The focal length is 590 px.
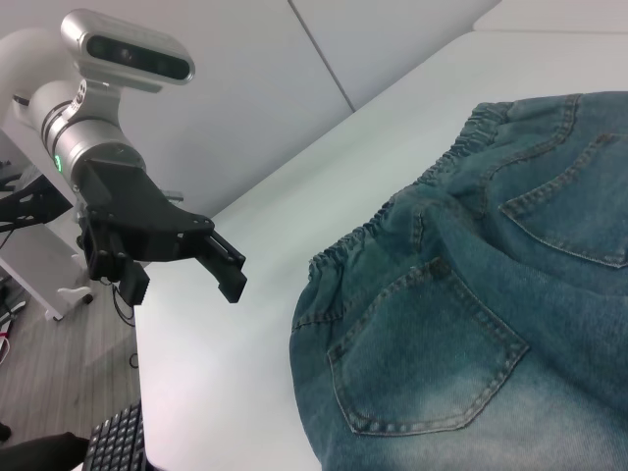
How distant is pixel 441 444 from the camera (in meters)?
0.332

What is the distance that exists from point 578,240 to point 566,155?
0.109 metres

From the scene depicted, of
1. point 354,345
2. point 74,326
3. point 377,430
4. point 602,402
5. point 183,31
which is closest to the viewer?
point 602,402

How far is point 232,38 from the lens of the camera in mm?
777

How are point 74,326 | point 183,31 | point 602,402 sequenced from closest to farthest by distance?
point 602,402, point 183,31, point 74,326

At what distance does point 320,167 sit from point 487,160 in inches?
11.56

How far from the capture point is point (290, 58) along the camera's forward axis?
810 millimetres

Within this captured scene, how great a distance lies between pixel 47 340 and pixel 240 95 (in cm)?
209.9

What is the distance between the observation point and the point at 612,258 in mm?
371

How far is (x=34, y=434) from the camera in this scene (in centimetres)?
194.4

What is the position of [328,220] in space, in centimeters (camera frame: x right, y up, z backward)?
(0.9, 1.9, -64.1)

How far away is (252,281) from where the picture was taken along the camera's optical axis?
2.063 ft

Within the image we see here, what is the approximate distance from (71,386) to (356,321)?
1.880 metres

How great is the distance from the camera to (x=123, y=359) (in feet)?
6.571

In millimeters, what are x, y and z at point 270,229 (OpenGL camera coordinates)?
(-59, 11, -708)

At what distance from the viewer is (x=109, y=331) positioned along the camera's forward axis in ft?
7.376

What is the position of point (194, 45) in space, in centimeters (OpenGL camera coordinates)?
(-16.0, 24.6, -76.6)

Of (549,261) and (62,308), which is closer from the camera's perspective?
(549,261)

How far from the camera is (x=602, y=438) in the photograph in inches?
11.16

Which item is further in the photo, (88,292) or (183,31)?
(88,292)

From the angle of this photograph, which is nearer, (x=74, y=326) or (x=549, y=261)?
(x=549, y=261)

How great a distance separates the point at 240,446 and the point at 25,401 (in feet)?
6.774

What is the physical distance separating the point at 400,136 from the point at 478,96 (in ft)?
0.319
